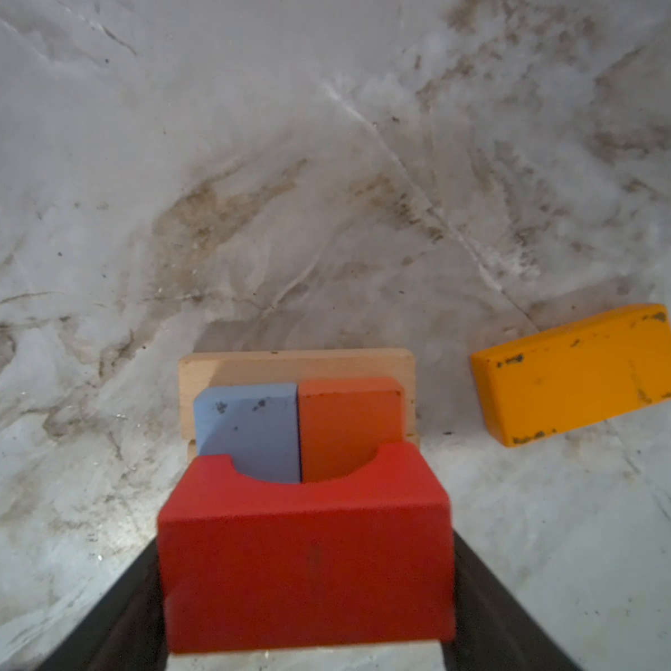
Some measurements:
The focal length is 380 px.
Does the orange block seen at column 580, row 375 appear to the left or to the right of the light blue block seen at column 249, row 429 in the frame?
right
Is the orange block seen at column 580, row 375 to the right of the red-orange block seen at column 350, row 426 or to the left of it, in the image?
right
The orange block seen at column 580, row 375 is where the red block seen at column 306, row 558 has to end up. Which way does it move, left or right?
right
hey, quick one: if someone slid the orange block seen at column 580, row 375 over to the red block seen at column 306, row 558, would it be getting closer to the camera or farther from it?
closer
Down or up: in the picture, where is the red block seen at column 306, row 558 compared with the light blue block seen at column 249, row 429?
down
